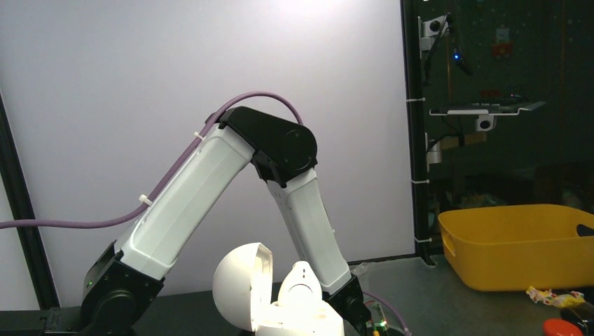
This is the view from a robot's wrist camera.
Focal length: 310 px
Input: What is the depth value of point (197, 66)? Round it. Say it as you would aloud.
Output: Seventy-four centimetres.
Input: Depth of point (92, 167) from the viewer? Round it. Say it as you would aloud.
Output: Seventy-eight centimetres.
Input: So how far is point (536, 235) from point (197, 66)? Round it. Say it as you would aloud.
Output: Ninety-four centimetres.
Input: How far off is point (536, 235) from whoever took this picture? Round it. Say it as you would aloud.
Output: Seventy-five centimetres.
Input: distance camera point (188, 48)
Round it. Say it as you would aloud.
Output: Seventy-four centimetres.
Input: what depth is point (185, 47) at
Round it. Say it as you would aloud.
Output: Seventy-four centimetres.
